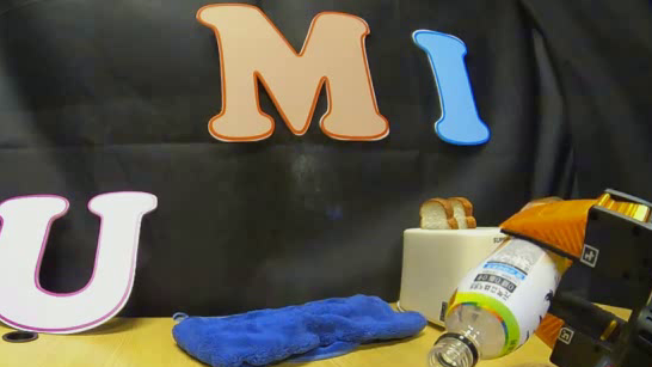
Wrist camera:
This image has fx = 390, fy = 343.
Query: quick q: the white toaster @ (444, 268) farther from cam than the blue towel @ (295, 330)? Answer yes or no.
Result: yes
Query: What's the distance to the spot at (213, 218) from the camera position? A rough figure will do.
Result: 63 centimetres
Query: What's the z-distance of the spot at (104, 178) from the camera? A rough figure will do.
Result: 56 centimetres
Query: Quick one: depth of the spot at (385, 220)? A rough figure will do.
Result: 76 centimetres
Query: What's the distance from my viewpoint to the spot at (6, 283)? A rough figure will do.
Result: 38 centimetres
Query: Give an estimate of the distance between the white toaster @ (444, 268) and the spot at (91, 38). A rough figure will do.
Result: 74 centimetres
Query: the spot at (8, 275) further from lens than the spot at (91, 38)
Answer yes or no.
Result: no
Query: i need the depth for the spot at (115, 260)
A rough figure will do.
Result: 50 centimetres
